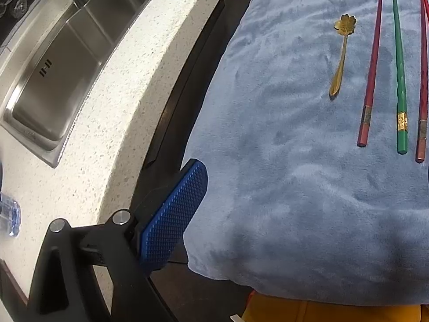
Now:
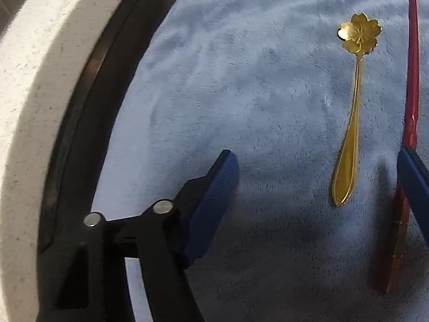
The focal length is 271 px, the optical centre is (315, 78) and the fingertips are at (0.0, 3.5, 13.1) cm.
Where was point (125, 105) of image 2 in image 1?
[217, 76]
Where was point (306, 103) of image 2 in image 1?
[317, 58]
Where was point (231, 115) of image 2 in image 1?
[280, 66]
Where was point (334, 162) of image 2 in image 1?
[331, 82]
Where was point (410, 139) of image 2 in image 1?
[372, 71]
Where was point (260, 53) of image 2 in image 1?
[293, 39]
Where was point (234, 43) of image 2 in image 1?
[279, 37]
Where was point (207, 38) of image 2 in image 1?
[263, 37]
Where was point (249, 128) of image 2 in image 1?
[288, 70]
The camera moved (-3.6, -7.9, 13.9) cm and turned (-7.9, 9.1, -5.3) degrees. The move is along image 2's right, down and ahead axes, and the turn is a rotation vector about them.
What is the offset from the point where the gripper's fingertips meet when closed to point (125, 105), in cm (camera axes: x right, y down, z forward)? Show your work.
In image 1: (217, 76)
Lens distortion: too large to triangulate
Estimated depth ≈ 15.5 cm
Right of the camera ≈ -13.2 cm
Down from the camera ≈ 1.9 cm
From the fingertips = (right, down, depth) - fingertips = (-13.2, 1.9, 15.5) - (0.0, 3.5, 13.1) = (-13.2, -1.6, 2.4) cm
If I closed now, would that point be between the fingertips? no
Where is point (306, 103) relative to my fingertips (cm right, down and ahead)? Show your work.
In image 1: (317, 58)
Lens distortion: small
With the camera's turn undone = (317, 58) rotated by (7.9, -9.1, 5.3) degrees = (277, 18)
Parallax in y = 18 - 103 = -85 px
Pixels from centre = 18 - 78 = -60 px
Depth = (focal length * move down - pixels from centre * move ahead) / parallax = (271 * (-7.9) - (-60) * 13.9) / (-85) = (-2140.9 - (-834)) / (-85) = -1306.9 / (-85) = 15.4 cm
Right of the camera = (x - centre x) * depth / focal length = (306 - 315) * 15.4 / 271 = -0.5 cm
Down from the camera = (y - centre y) * depth / focal length = (103 - 78) * 15.4 / 271 = 1.4 cm
From the fingertips = (right, down, depth) - fingertips = (-0.5, 1.4, 15.4) - (0.0, 3.5, 13.1) = (-0.5, -2.1, 2.3) cm
If I closed now, would that point be between the fingertips? no
